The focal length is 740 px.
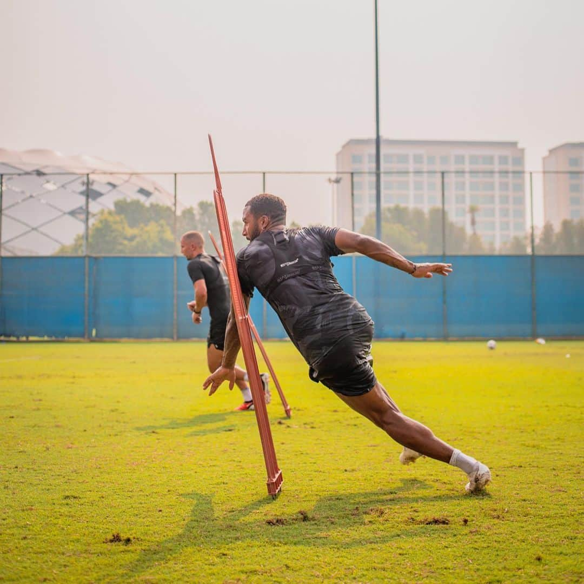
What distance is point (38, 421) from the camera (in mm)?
8203

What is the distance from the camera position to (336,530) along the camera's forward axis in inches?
162

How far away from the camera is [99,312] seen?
27.2 metres

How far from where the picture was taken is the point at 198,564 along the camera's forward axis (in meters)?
3.56

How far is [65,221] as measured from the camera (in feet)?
109

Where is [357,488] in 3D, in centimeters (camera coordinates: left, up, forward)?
(-46, -136, 516)

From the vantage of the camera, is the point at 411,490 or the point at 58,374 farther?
the point at 58,374

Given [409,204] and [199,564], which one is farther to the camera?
[409,204]

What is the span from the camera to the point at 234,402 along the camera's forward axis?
10.2 m

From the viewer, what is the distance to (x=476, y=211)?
31156mm

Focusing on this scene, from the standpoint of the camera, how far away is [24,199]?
32.5 meters

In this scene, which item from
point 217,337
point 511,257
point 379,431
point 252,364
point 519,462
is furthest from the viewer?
point 511,257

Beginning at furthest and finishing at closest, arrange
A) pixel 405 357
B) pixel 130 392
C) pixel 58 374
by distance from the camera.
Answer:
pixel 405 357, pixel 58 374, pixel 130 392

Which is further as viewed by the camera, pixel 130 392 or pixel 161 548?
pixel 130 392

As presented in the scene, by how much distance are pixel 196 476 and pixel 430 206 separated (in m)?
24.7

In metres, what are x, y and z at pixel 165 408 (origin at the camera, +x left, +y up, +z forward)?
(1.60, -1.47, 9.37)

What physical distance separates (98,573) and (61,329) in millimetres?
24919

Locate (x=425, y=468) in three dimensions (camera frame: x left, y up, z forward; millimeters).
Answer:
(-1062, -1397, 5887)

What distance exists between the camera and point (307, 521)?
431 cm

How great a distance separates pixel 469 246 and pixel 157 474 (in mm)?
25329

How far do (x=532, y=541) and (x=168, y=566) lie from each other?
188 centimetres

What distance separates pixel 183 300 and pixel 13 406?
57.4 ft

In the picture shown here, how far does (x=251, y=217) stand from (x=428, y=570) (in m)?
2.60
